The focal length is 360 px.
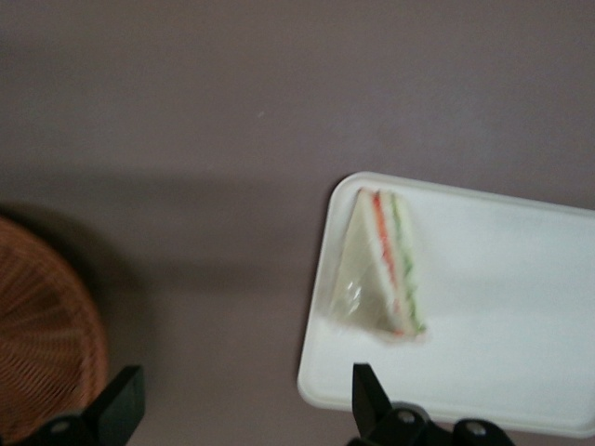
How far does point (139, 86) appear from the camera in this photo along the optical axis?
356 mm

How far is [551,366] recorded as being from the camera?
41.8cm

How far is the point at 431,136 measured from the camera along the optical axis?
1.226 ft

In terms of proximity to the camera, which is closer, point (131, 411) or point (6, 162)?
point (131, 411)

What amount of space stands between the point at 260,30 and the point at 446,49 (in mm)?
187

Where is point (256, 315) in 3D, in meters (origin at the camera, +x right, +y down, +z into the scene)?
(-0.048, 0.096, 0.396)

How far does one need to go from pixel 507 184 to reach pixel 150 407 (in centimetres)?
46.6

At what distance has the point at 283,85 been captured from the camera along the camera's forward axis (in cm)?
36.1

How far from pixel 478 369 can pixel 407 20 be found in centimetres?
38.7

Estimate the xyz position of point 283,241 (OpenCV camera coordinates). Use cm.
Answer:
(-1.8, 1.4, 38.4)

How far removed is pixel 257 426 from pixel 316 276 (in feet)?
0.629

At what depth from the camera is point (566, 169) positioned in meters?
0.385

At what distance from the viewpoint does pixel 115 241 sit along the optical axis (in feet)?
1.237

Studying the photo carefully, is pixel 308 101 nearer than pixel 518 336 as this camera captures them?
Yes

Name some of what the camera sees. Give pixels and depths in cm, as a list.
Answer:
- tray (521,280): 40.0 cm

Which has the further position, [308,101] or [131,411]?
[308,101]

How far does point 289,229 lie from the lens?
38.3 cm

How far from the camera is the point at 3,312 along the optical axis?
36.8 cm
